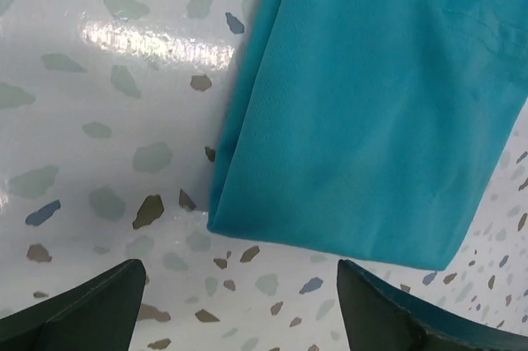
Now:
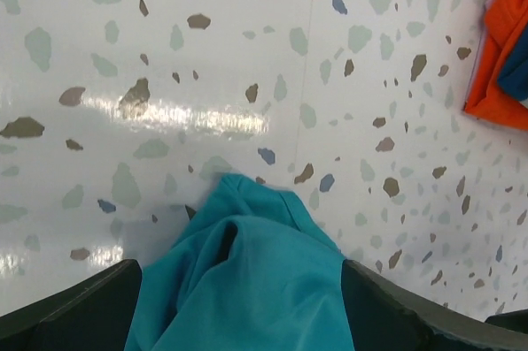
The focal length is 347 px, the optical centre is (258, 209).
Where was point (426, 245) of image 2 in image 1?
[524, 144]
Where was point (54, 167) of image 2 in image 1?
out of view
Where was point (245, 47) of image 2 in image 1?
out of view
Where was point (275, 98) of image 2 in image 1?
out of view
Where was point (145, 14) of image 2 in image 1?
out of view
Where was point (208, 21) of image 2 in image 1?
out of view
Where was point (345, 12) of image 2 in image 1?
out of view
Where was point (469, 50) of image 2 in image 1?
out of view
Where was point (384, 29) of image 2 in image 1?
out of view
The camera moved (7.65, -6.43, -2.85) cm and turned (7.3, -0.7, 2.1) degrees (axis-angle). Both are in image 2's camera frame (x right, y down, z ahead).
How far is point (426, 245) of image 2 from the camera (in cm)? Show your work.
In image 1: (524, 144)
Lens distortion: small
Without the rotation = (524, 144) rotated by (-7.3, 0.7, -2.1) degrees = (524, 179)
Parallax in x = 524 - 426 = 98 px
Pixels from centre = 524 - 258 = 266 px
Depth = (focal length · move right - pixels from centre · move ahead) / parallax = (347 · 7.65 - 266 · (-2.85)) / 98 = (2654.55 - (-758.1)) / 98 = 3412.65 / 98 = 34.8 cm
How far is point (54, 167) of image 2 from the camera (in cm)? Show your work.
In image 1: out of view, so can't triangulate
Depth ≈ 18.5 cm
